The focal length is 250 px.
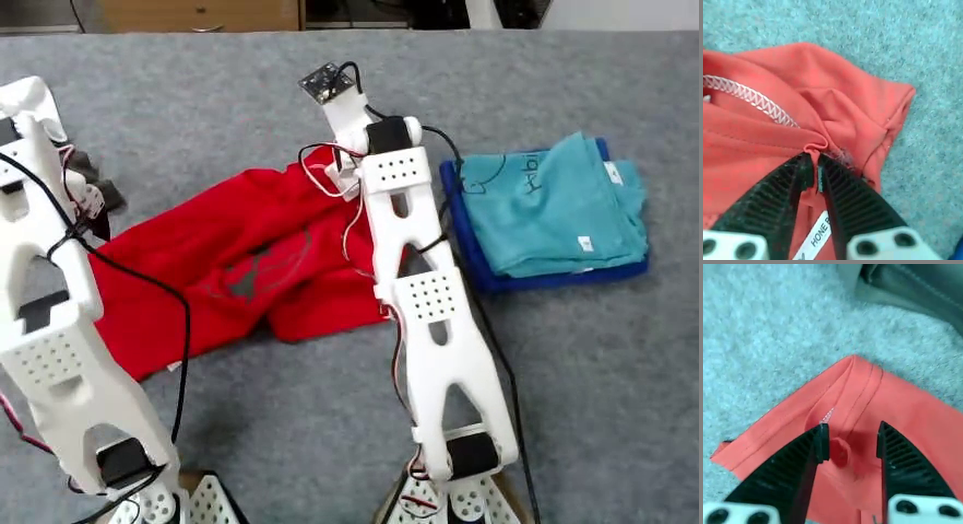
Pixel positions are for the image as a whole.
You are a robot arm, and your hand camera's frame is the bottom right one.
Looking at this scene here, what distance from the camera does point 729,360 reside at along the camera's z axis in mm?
159

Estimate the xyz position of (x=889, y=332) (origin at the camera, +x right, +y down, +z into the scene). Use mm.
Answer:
(33, -36, 142)

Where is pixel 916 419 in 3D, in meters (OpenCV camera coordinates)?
(0.052, 0.016, 0.153)

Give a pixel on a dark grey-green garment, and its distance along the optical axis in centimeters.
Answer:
(942,296), 11.6 centimeters

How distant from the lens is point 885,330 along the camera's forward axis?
5.58 inches

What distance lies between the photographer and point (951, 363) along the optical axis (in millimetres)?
151

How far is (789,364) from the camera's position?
15.7 centimetres

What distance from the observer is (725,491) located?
0.744ft

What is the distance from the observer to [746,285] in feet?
0.439

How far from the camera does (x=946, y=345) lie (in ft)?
0.476

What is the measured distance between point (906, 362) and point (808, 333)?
63mm

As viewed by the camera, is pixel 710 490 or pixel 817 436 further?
pixel 710 490

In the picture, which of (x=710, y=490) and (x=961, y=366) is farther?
(x=710, y=490)

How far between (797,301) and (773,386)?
59 millimetres

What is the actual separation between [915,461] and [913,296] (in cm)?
8.3

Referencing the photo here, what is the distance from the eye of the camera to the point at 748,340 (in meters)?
0.151

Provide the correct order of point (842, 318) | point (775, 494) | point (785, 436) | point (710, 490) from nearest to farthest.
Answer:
point (775, 494)
point (842, 318)
point (785, 436)
point (710, 490)

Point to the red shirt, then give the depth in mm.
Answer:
(915,427), 154 mm

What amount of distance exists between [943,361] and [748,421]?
0.140 m
